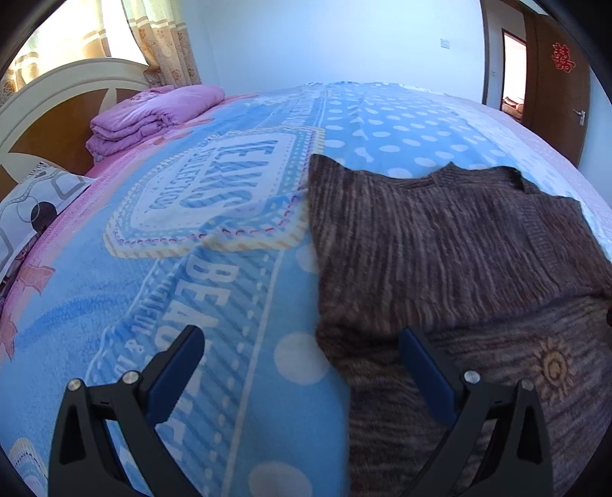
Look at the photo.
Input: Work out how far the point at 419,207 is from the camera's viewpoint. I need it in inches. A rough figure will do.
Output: It's 8 inches away.
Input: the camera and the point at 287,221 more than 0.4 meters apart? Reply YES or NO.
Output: NO.
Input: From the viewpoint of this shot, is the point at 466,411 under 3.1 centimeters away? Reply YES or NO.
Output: NO.
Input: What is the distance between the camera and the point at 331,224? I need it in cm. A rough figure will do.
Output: Its depth is about 17 centimeters.
